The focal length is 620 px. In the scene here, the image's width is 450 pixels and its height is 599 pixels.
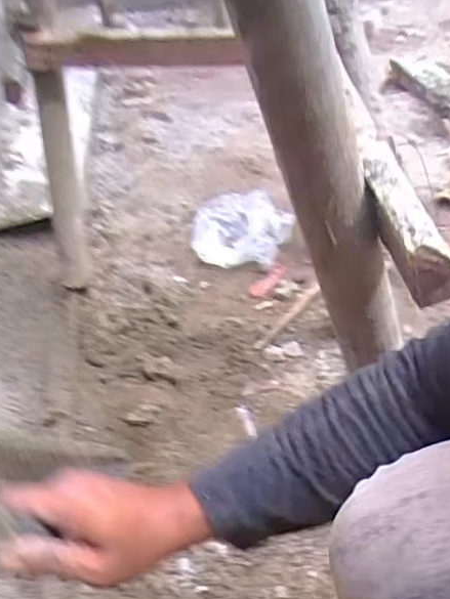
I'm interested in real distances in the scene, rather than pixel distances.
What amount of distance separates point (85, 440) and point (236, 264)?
1.931 ft

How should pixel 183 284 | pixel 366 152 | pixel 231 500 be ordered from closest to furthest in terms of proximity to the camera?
pixel 231 500 < pixel 366 152 < pixel 183 284

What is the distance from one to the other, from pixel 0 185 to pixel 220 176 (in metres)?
0.592

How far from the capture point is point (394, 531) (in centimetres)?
31.4

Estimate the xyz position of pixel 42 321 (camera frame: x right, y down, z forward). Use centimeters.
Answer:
(-35.9, 4.6, 123.5)

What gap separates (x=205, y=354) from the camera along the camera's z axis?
1.156 m

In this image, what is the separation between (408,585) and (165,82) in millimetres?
2352

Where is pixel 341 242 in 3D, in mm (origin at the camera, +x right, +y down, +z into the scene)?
(98, -46, 535)

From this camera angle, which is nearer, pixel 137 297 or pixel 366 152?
pixel 366 152

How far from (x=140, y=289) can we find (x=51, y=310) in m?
0.192

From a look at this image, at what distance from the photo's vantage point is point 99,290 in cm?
131.9

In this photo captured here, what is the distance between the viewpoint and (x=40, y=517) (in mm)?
383

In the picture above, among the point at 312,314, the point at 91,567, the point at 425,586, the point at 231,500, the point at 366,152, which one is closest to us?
the point at 425,586

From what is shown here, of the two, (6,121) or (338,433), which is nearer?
(338,433)

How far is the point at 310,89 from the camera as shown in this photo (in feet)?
1.506

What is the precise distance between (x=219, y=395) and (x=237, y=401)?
0.037 metres

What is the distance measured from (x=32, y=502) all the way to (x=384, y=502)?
221 millimetres

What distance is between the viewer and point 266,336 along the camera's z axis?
1.162 metres

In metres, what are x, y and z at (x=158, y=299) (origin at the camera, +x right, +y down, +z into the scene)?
(-0.138, 0.004, 1.310)

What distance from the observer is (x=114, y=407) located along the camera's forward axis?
3.385 ft

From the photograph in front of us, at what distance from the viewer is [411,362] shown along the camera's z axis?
44.2 cm

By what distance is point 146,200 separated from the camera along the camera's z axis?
5.560 feet
